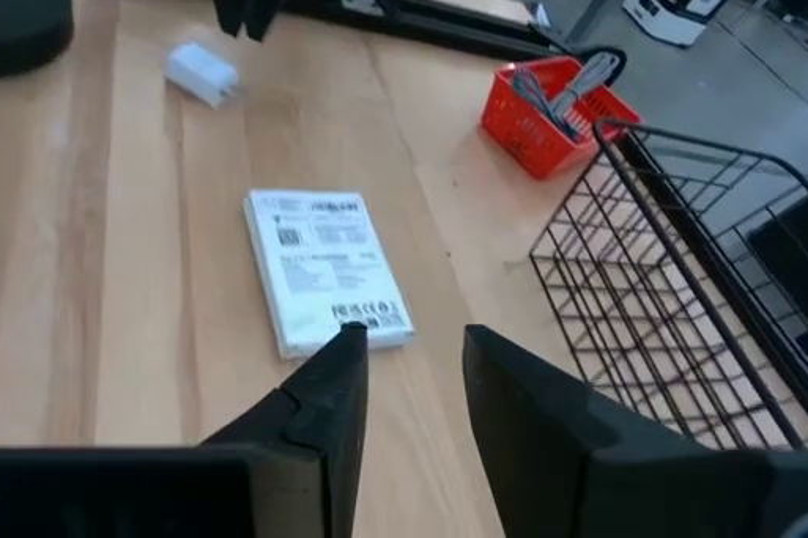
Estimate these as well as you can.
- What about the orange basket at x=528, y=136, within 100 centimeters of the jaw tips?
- yes
